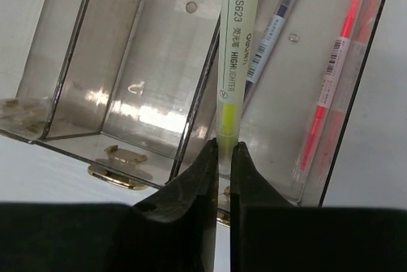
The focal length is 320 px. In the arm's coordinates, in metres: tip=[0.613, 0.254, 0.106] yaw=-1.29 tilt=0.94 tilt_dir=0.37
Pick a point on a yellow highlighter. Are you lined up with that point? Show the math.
Yellow highlighter: pixel (235, 37)
Where the gripper would land, going straight down: (245, 142)
Gap right in the picture ≈ 0.011 m, ignoring height (the point only appears left of the landing spot because of the viewpoint)
Gap up in the picture ≈ 0.038 m
Picture right, in the arm's axes = (cos(yaw), sin(yaw)) = (cos(-1.29), sin(-1.29)) = (0.277, -0.961)
Picture up, in the arm's axes = (-sin(yaw), cos(yaw)) = (0.961, 0.277)
Move = gap right × picture right + gap up × picture up = 0.011 × (0.277, -0.961) + 0.038 × (0.961, 0.277) = (0.040, 0.000) m
Target = tip + move = (0.613, 0.254) + (0.040, 0.000) = (0.653, 0.254) m
Distance to move = √(0.040² + 0.000²) = 0.040 m
Lined up (within 0.02 m)? 0.040 ≥ 0.02, so no
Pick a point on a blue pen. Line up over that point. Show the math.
Blue pen: pixel (275, 21)
Where the gripper would land, going straight down: (245, 142)
Gap right in the picture ≈ 0.022 m
Gap up in the picture ≈ 0.085 m
Picture right, in the arm's axes = (cos(yaw), sin(yaw)) = (cos(-1.29), sin(-1.29)) = (0.277, -0.961)
Picture up, in the arm's axes = (-sin(yaw), cos(yaw)) = (0.961, 0.277)
Move = gap right × picture right + gap up × picture up = 0.022 × (0.277, -0.961) + 0.085 × (0.961, 0.277) = (0.088, 0.002) m
Target = tip + move = (0.613, 0.254) + (0.088, 0.002) = (0.701, 0.256) m
Distance to move = √(0.088² + 0.002²) = 0.088 m
Already lined up (within 0.02 m)? 0.088 ≥ 0.02, so no
